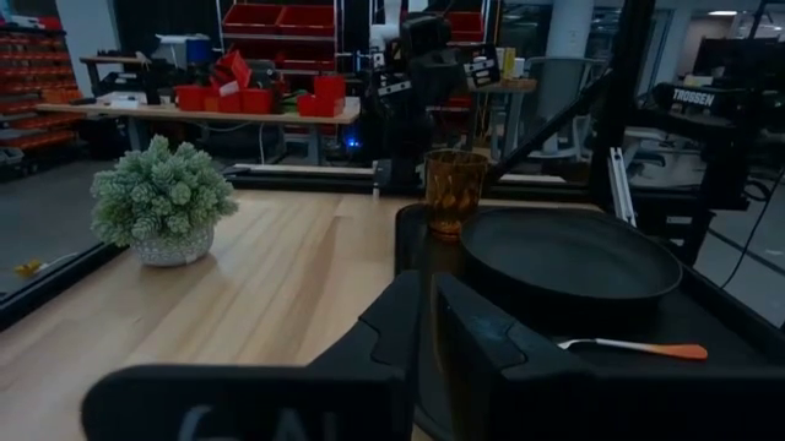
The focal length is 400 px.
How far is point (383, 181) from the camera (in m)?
0.745
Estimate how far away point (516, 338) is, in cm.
6.8
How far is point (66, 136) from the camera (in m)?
3.719
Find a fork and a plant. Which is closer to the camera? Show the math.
Fork: pixel (682, 350), depth ≈ 35.9 cm
Plant: pixel (162, 195), depth ≈ 41.4 cm
Depths: 35.9 < 41.4
Closer to the camera: fork
